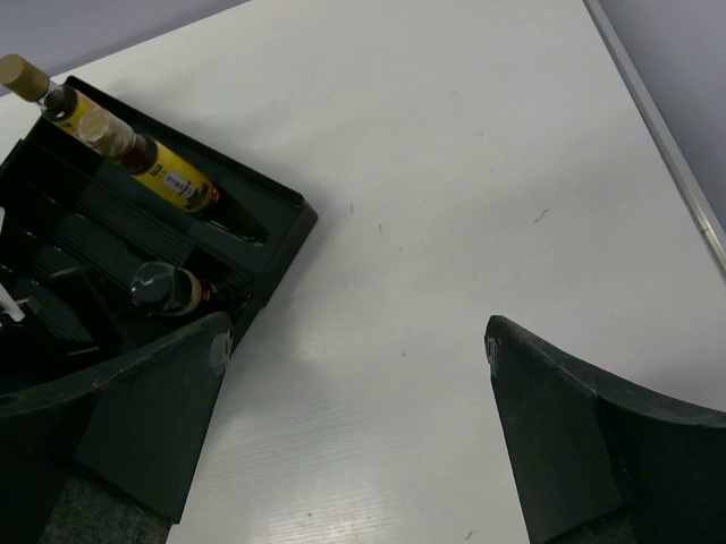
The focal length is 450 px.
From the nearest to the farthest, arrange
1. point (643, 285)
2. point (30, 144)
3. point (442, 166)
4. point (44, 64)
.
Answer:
1. point (643, 285)
2. point (442, 166)
3. point (30, 144)
4. point (44, 64)

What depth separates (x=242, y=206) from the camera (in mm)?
463

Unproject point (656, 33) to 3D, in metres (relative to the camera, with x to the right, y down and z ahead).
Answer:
(0.276, -0.230, 0.429)

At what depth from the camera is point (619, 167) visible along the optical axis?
41.2 centimetres

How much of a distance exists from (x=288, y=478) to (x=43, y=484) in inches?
14.51

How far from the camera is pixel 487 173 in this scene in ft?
1.42

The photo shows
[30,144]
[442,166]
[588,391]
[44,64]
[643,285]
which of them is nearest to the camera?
[588,391]

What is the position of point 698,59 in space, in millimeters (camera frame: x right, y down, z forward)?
(290, -187, 393)

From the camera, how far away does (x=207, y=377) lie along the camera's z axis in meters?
0.13

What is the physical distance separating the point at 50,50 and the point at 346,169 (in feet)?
1.31

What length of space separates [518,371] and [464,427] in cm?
29.6

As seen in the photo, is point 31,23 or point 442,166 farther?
point 31,23

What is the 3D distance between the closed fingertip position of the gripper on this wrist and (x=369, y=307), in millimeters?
274

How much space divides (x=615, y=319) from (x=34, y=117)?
68.6 centimetres

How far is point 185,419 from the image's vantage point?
0.12m

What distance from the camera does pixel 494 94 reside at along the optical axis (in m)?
0.45

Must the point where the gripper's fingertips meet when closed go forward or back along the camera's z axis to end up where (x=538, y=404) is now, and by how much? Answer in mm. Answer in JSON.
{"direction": "back", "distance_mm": 48}

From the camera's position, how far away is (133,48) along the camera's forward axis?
542mm

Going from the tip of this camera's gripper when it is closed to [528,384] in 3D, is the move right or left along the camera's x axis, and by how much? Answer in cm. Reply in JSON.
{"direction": "right", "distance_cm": 4.3}

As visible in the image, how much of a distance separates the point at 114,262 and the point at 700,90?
0.60 m

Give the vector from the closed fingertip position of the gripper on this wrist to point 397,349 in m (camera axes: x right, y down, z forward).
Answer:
(0.028, 0.055, 0.261)

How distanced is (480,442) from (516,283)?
0.469 ft

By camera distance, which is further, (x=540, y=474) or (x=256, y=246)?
(x=256, y=246)

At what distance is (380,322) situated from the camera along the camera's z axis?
41.8cm

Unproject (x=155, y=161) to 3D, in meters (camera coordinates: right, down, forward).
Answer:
(-0.184, -0.092, 0.376)

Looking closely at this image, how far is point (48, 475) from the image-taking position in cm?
6.8

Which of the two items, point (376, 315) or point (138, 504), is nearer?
point (138, 504)
